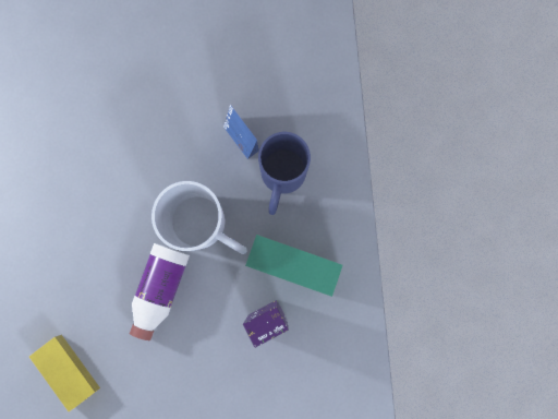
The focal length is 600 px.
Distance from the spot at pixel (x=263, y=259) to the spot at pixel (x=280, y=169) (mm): 140
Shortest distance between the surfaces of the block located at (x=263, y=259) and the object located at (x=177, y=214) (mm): 4
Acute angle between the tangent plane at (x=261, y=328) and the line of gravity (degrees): 90
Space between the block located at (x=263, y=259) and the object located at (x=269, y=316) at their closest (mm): 30
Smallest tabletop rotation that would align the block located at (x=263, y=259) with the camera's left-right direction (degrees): 19
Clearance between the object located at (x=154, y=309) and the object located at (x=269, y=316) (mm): 102
